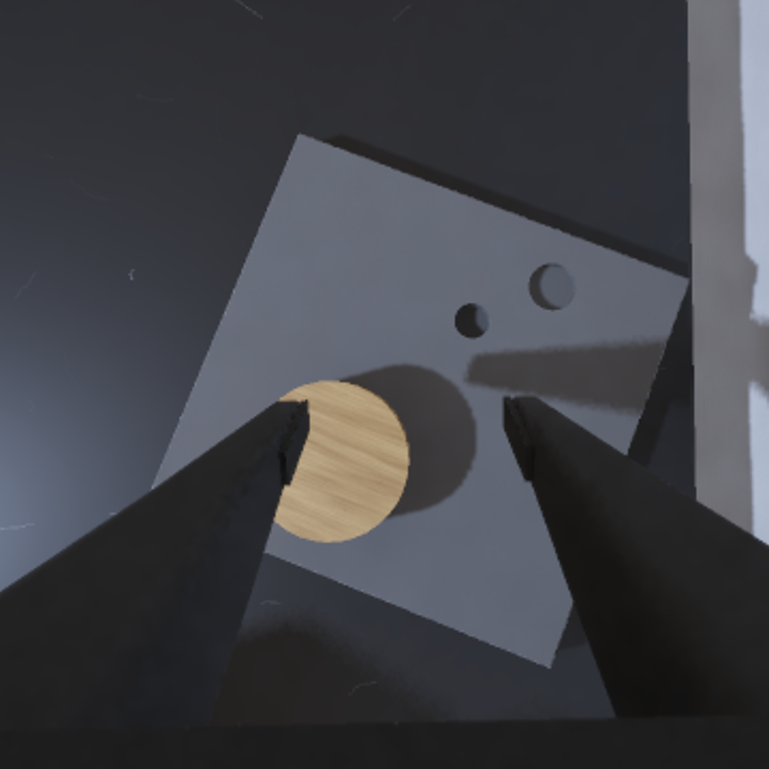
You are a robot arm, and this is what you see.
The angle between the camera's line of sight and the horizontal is 87 degrees.
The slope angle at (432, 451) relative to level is 0 degrees.
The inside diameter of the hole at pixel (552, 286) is 0.5 inches.
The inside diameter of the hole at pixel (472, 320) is 0.4 inches.
